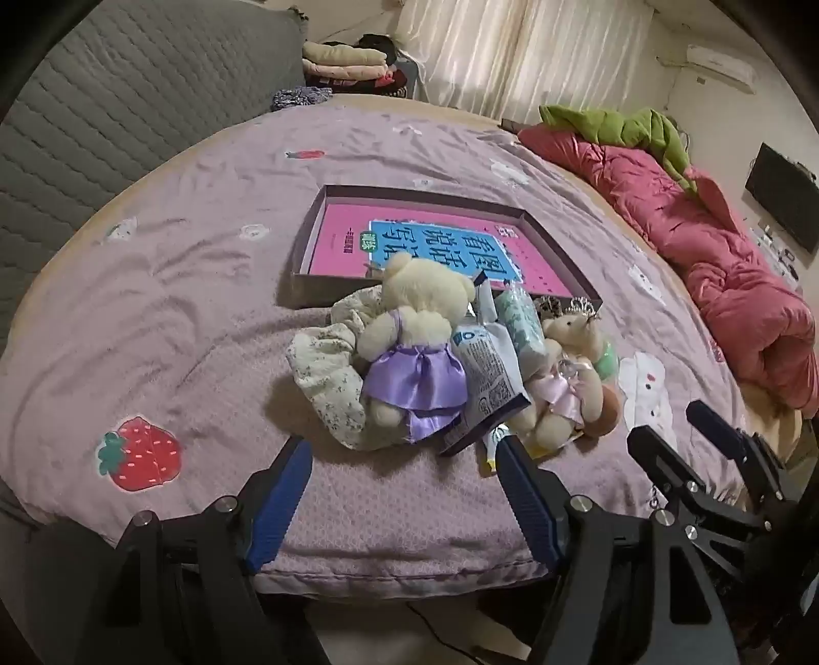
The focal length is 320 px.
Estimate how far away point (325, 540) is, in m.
0.157
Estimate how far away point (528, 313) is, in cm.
19.2
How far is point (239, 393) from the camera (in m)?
0.206
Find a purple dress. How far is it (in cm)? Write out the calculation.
Pixel: (419, 379)
Edge pixels: (388, 349), (453, 418)
Size in the image = √((453 - 388)² + (418 - 349)²) = 95 px
Physical size ≈ 5.0 cm
Distance from the camera = focal length × physical size / size in the image = 320 × 5.0 / 95 = 16.8 cm
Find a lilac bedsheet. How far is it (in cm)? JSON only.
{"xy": [169, 324], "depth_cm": 22.8}
